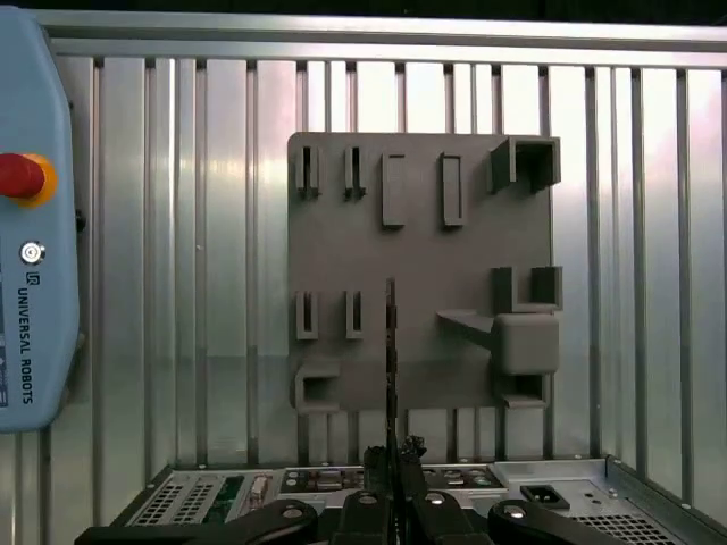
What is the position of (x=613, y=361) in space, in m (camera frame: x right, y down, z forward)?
(0.208, 0.068, 0.369)

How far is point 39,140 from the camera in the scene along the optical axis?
0.304 meters

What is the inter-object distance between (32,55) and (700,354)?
55.7cm

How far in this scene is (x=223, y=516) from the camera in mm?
274

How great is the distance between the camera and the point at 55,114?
30.6 centimetres

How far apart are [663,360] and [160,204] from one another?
1.403 feet

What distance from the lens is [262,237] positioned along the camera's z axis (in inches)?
13.86

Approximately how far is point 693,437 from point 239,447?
37.3 centimetres

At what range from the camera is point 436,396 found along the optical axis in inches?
13.98

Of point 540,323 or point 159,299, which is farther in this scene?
point 159,299

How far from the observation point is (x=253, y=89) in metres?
0.358

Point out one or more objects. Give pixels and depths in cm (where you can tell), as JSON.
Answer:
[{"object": "tray", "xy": [454, 260], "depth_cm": 35.5}, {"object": "ram", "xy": [391, 341]}, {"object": "teach pendant", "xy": [35, 226], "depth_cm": 30.4}]

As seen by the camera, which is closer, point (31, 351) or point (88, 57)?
point (31, 351)

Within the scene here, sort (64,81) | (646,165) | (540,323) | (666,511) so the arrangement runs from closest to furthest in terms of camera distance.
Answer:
(540,323), (666,511), (64,81), (646,165)

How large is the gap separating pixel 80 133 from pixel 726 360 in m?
0.555

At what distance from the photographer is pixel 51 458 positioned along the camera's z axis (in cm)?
34.1

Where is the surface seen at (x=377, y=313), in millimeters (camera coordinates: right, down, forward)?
(12, 27, 351)

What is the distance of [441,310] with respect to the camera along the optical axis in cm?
35.4
